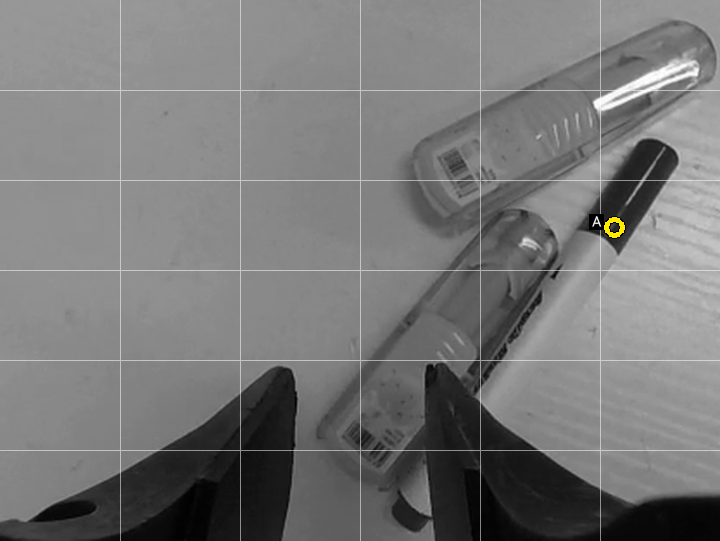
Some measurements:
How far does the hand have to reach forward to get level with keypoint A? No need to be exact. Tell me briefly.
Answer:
5 centimetres or so.
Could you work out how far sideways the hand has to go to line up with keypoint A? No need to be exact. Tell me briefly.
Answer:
My estimate is 7 centimetres right.
